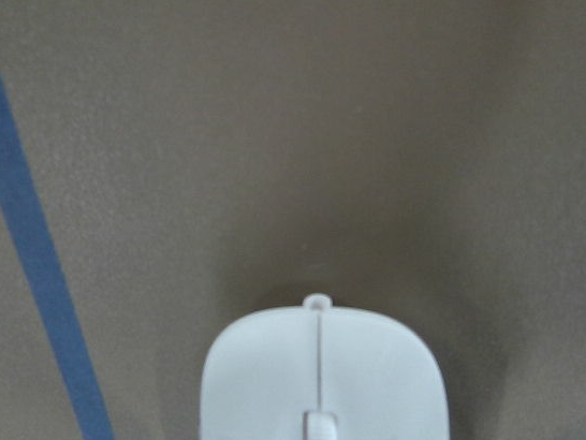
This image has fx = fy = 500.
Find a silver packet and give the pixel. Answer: Not in view.
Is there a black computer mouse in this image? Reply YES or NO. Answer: NO.
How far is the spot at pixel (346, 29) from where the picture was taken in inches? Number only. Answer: 3.7
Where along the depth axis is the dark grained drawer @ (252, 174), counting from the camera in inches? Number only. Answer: Can't see any dark grained drawer.
